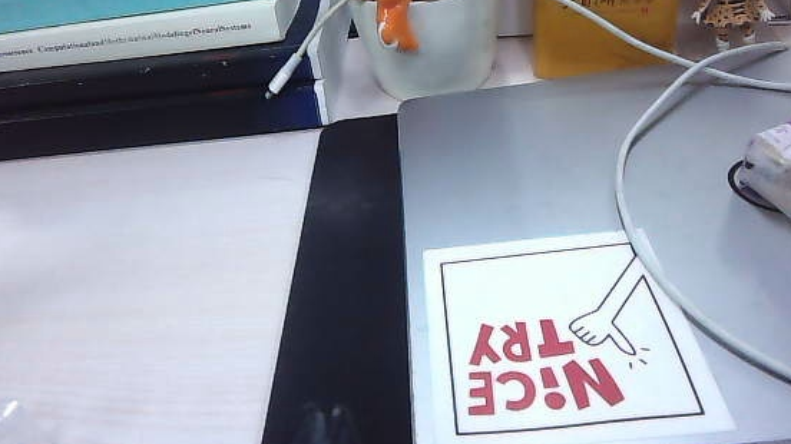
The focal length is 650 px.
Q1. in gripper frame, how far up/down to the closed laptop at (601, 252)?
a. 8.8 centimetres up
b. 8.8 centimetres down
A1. b

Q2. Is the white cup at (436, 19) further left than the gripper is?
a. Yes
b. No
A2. b

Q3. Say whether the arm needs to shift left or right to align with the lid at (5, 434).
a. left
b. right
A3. a

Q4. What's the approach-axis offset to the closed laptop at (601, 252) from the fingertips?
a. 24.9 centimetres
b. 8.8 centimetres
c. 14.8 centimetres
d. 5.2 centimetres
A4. c

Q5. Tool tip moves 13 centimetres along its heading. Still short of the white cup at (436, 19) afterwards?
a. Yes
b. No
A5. a

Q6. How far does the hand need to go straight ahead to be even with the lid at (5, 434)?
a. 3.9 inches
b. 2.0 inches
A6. a

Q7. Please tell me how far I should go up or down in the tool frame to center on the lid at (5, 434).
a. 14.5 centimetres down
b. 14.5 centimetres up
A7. a

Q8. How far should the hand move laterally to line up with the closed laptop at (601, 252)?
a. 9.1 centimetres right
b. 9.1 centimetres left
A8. a

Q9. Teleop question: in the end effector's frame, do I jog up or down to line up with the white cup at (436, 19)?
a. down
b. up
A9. a

